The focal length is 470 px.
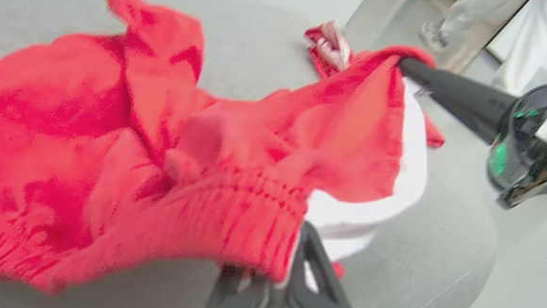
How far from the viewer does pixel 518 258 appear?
161.2cm

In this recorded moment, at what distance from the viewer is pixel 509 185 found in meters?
0.281

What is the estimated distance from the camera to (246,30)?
0.552 m

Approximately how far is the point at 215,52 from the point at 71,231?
29.3cm

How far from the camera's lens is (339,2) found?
128.5cm

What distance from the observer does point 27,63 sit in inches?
10.22

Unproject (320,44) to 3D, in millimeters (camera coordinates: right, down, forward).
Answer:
(60, -138, 609)

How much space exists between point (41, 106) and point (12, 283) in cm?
9.6

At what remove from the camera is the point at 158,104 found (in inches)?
11.22

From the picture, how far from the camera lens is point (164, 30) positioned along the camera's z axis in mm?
333

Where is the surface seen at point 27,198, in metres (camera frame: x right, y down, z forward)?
(-0.115, 0.021, 0.212)

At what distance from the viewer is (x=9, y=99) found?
0.238 meters

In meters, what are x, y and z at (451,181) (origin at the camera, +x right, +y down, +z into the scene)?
(0.240, 0.037, 0.627)

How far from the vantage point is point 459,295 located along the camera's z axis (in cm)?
47.2

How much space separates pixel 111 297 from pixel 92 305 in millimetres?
11
